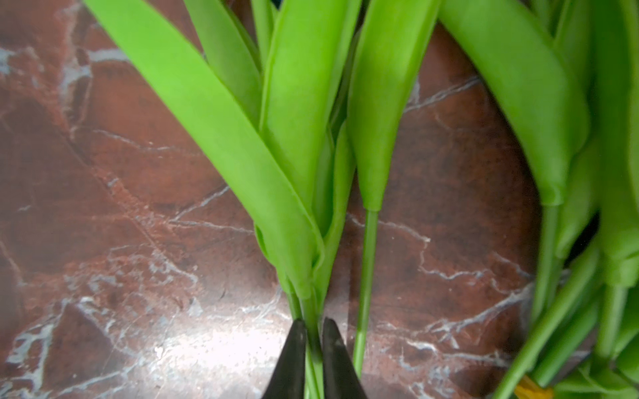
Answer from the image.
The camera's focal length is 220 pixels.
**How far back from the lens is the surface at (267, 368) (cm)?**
11.2 cm

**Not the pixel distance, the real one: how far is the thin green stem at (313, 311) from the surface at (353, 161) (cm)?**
5.8 cm

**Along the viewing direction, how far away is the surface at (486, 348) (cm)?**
11.3 cm

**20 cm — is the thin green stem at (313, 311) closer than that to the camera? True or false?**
true

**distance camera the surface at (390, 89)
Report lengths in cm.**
6.8 cm

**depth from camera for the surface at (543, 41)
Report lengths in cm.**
7.4 cm

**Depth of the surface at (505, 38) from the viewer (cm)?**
7.7 cm

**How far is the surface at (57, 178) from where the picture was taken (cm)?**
9.8 cm

